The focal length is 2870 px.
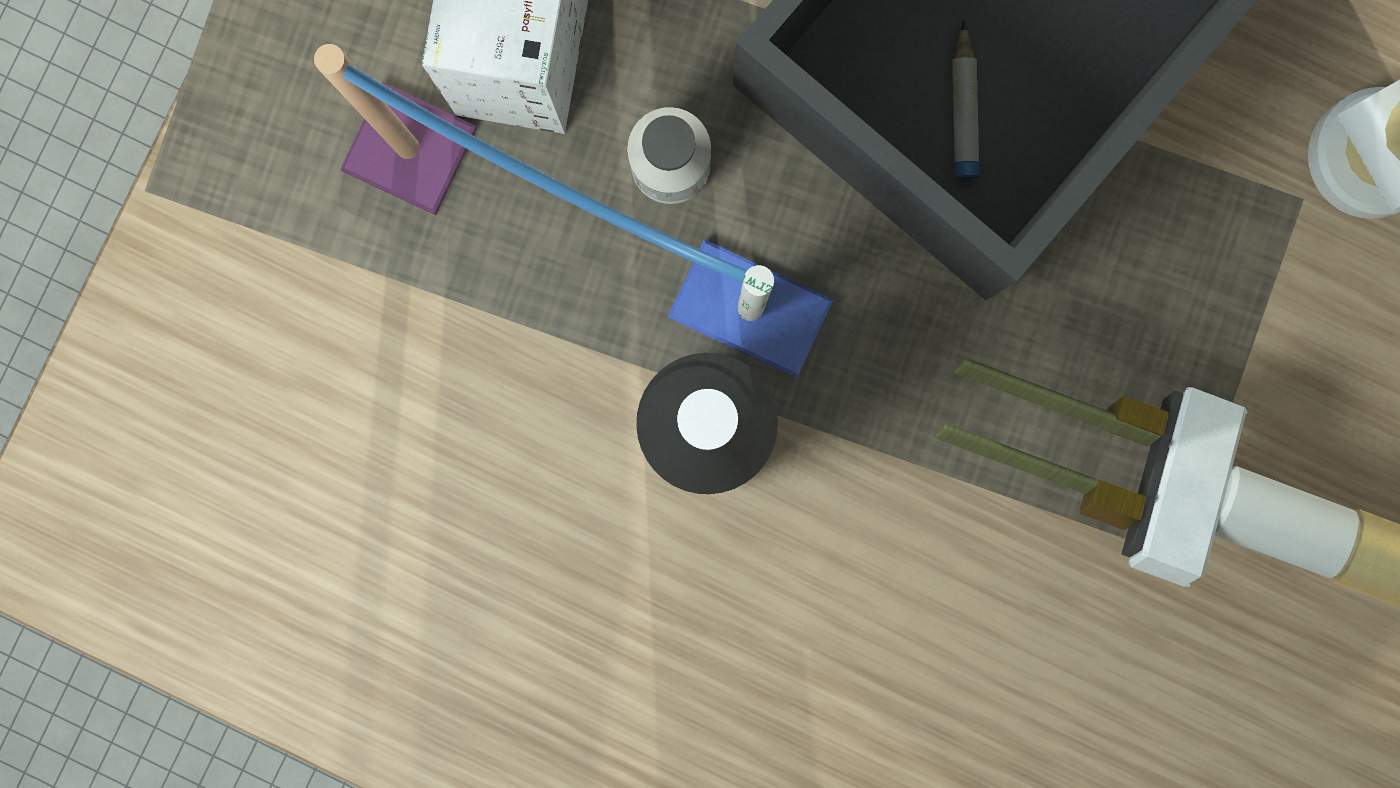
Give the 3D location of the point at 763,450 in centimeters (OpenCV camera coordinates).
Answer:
(3.4, 3.0, 152.8)

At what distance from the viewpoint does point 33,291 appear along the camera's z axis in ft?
8.777

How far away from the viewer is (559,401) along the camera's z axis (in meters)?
1.726

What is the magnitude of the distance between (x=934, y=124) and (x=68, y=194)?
119.8 cm

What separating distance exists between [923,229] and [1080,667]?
28.5 centimetres

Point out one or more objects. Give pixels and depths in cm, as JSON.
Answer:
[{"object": "bottle", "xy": [707, 423], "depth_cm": 142.5}]

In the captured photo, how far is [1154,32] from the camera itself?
1.729 metres

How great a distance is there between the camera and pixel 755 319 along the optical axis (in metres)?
1.705

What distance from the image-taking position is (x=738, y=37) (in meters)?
1.732

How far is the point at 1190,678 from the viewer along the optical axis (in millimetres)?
1721

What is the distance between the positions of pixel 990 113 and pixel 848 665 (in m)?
0.342

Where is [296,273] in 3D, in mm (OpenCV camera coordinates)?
(-243, -72, 1729)

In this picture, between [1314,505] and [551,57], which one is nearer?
[551,57]

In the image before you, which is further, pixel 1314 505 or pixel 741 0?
pixel 741 0

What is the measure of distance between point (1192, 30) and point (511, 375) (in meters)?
0.451

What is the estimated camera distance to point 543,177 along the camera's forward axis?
148.1 cm

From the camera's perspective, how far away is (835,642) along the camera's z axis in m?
1.722
